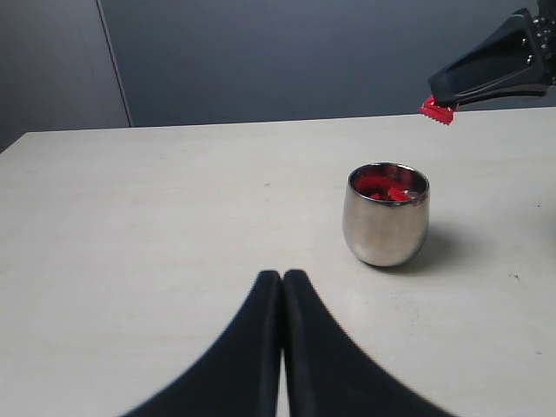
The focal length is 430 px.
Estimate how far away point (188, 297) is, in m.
0.39
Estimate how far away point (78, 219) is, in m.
0.51
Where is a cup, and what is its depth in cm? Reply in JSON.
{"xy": [385, 232], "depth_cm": 37.7}
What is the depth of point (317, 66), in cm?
95.8
